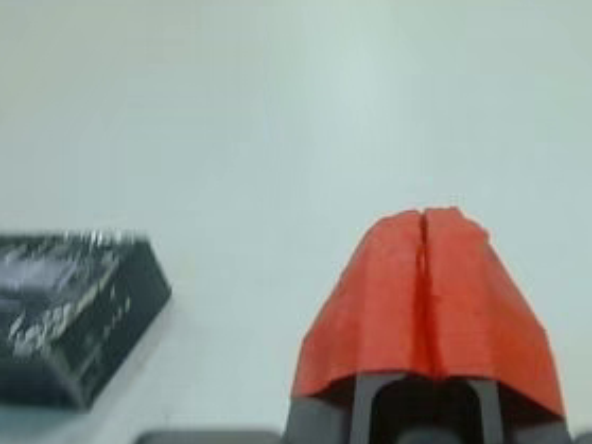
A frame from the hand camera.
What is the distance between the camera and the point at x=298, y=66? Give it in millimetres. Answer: The point at x=298, y=66 lies at roughly 431 mm from the camera.
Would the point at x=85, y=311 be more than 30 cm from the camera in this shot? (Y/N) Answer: N.
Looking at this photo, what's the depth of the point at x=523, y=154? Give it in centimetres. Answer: Measured from the camera, the point at x=523, y=154 is 27.0 cm away.
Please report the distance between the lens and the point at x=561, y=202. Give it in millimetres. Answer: The depth of the point at x=561, y=202 is 231 mm.
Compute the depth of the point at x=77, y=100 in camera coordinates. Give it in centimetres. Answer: Relative to the camera, the point at x=77, y=100 sits at a depth of 44.8 cm.
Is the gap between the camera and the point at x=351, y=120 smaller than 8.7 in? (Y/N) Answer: N.
